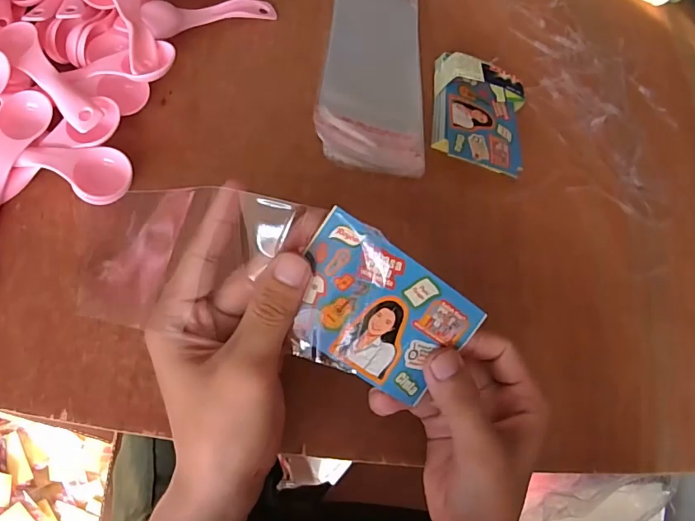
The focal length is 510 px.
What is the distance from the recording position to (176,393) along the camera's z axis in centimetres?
21.1

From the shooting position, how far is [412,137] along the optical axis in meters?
0.36

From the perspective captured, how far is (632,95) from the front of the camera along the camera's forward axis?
50.0 cm

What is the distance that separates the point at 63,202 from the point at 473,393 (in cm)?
25.8

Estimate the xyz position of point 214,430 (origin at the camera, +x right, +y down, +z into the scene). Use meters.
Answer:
(-0.056, 0.072, 0.205)

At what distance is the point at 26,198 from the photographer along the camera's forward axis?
0.27m

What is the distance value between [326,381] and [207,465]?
97mm

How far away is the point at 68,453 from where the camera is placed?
0.77 meters

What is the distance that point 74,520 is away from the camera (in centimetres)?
73.4

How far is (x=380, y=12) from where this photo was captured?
40.9cm

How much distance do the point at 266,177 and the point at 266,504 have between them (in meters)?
0.37

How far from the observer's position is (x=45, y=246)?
267 mm

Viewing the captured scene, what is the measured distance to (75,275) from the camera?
268 millimetres

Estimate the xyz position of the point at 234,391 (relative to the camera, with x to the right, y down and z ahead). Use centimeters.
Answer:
(-4.7, 5.4, 20.4)

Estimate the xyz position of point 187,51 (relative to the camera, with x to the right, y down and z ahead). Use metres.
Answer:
(-0.111, -0.157, 0.341)
